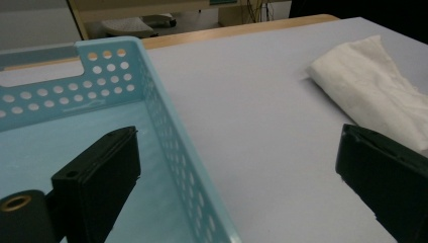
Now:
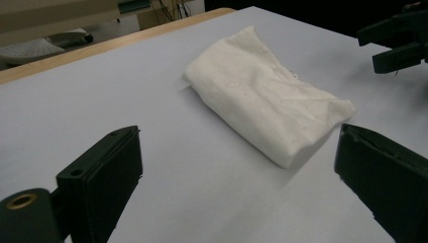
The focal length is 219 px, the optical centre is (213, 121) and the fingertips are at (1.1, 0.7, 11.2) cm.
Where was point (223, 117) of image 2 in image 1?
[344, 109]
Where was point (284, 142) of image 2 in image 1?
[413, 138]
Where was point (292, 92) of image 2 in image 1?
[413, 101]
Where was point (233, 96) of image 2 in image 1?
[363, 92]
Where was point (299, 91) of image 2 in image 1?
[421, 102]
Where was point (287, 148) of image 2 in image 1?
[417, 143]
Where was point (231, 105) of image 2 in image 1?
[359, 100]
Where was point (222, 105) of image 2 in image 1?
[348, 98]
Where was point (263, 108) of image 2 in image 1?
[393, 107]
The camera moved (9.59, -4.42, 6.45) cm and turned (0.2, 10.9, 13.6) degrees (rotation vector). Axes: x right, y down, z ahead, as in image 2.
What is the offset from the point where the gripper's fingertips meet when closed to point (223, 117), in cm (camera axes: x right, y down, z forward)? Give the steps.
Match in image 1: (344, 109)
Lens distortion: small
Without the rotation = (344, 109) rotated by (-0.2, -10.9, -13.6) degrees = (287, 88)
Shift in x = 287 - 223 = 64 px
Pixels from centre = 287 - 213 = 74 px
Depth = (focal length × move right - pixels from centre × move ahead) / shift = (219 × 9.59 - 74 × 6.45) / 64 = (2100.21 - 477.3) / 64 = 1622.91 / 64 = 25.4 cm
Right of the camera = (x - centre x) × depth / focal length = (223 - 213) × 25.4 / 219 = 1.2 cm
Down from the camera = (y - centre y) × depth / focal length = (117 - 121) × 25.4 / 219 = -0.5 cm
Offset = (right, down, depth) - fingertips = (1.2, -0.5, 25.4) - (1.1, 0.7, 11.2) = (0.1, -1.2, 14.2) cm
If I closed now, would that point be between the fingertips? no
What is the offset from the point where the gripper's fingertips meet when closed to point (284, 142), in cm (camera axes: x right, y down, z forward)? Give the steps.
Match in image 1: (413, 138)
Lens distortion: small
Without the rotation = (413, 138) rotated by (-0.2, -10.9, -13.6) degrees = (346, 100)
Shift in x = 346 - 284 = 62 px
Pixels from centre = 346 - 213 = 133 px
Depth = (focal length × move right - pixels from centre × move ahead) / shift = (219 × 9.59 - 133 × 6.45) / 62 = (2100.21 - 857.85) / 62 = 1242.36 / 62 = 20.0 cm
Right of the camera = (x - centre x) × depth / focal length = (284 - 213) × 20.0 / 219 = 6.5 cm
Down from the camera = (y - centre y) × depth / focal length = (142 - 121) × 20.0 / 219 = 1.9 cm
Offset = (right, down, depth) - fingertips = (6.5, 1.9, 20.0) - (1.1, 0.7, 11.2) = (5.4, 1.2, 8.8) cm
If I closed now, would that point be between the fingertips? no
